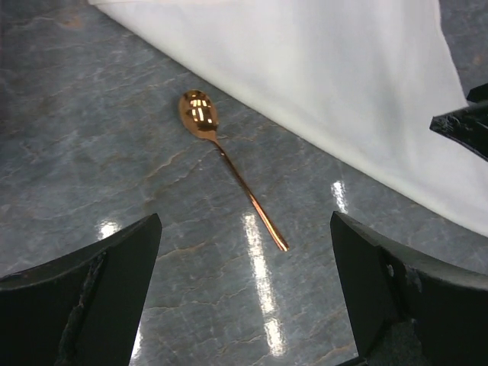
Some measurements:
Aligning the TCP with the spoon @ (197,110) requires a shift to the left.
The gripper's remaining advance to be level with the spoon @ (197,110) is 17.6 cm.
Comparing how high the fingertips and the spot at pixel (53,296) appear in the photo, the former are higher.
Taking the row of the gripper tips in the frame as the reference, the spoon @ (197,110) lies above it.
